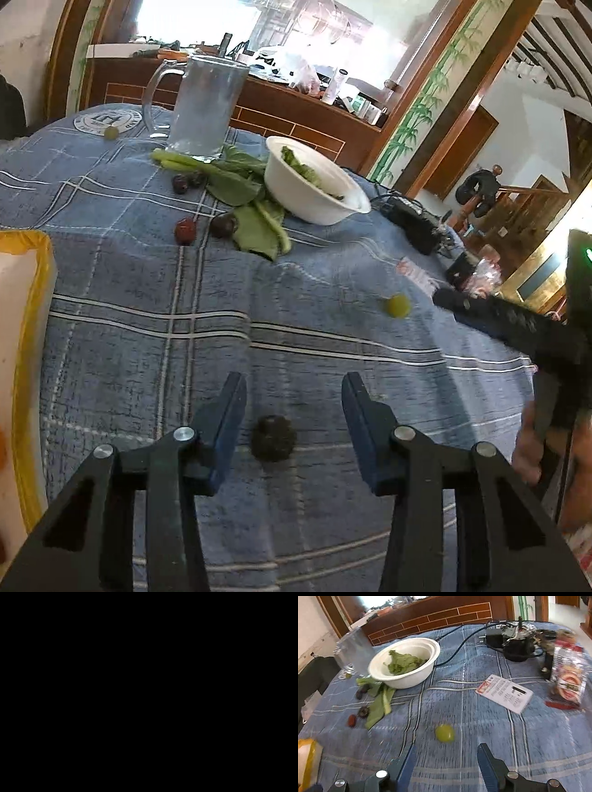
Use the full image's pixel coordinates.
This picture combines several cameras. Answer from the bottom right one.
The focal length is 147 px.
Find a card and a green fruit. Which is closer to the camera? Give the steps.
Card: pixel (504, 693), depth ≈ 21.5 cm
Green fruit: pixel (445, 733), depth ≈ 18.2 cm
Depths: 18.2 < 21.5
Closer: green fruit
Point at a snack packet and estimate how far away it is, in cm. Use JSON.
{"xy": [567, 676], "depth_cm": 15.1}
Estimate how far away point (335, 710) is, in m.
0.330
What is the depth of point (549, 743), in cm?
14.5
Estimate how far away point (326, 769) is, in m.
0.209
